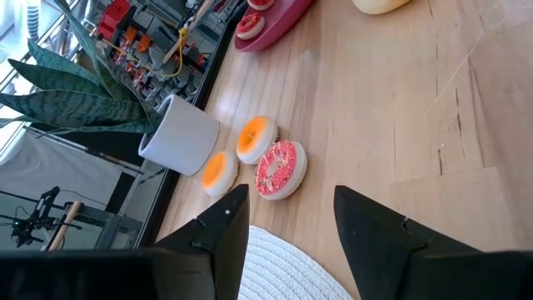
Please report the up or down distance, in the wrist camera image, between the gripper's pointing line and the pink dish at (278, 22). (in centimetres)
9.3 centimetres up in the wrist view.
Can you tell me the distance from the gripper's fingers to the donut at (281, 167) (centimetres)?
My estimate: 8.9 centimetres.
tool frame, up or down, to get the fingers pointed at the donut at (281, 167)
Move the gripper down.
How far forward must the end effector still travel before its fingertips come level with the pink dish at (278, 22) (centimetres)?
26.4 centimetres in the pointing direction.
